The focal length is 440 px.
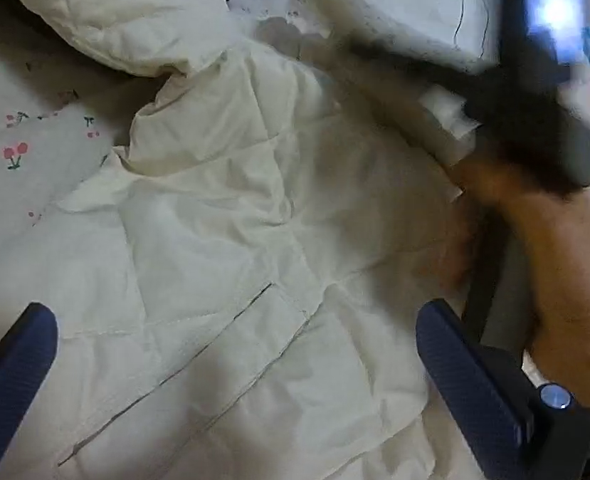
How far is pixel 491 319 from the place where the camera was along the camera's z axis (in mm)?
183

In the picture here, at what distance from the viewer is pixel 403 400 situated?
217 millimetres

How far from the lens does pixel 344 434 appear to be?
19.0 cm

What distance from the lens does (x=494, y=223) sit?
0.192 metres

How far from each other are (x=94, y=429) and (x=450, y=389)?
13.8cm

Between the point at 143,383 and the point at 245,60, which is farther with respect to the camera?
the point at 245,60

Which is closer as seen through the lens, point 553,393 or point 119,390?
point 553,393

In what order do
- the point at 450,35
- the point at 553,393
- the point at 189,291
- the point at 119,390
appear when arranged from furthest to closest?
the point at 450,35 → the point at 189,291 → the point at 119,390 → the point at 553,393

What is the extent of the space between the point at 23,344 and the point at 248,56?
186 millimetres

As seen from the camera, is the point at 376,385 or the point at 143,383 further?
the point at 376,385

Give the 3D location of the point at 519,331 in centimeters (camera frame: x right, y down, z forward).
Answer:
(10.4, 4.4, 18.2)

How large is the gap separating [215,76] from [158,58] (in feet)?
0.106

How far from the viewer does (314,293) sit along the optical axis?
23.3 cm

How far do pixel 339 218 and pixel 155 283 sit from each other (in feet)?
0.333

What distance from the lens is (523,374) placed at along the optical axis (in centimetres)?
8.4

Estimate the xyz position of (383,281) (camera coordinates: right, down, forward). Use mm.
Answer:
(49, 24, 240)

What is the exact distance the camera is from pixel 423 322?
118 mm

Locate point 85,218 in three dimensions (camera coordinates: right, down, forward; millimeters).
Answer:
(-105, -9, 202)

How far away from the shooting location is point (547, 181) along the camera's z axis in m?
0.167

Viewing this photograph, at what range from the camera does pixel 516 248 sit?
0.181 m

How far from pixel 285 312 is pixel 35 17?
0.266 m

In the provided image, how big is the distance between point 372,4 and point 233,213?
477mm

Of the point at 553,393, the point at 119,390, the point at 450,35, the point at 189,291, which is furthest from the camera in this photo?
the point at 450,35
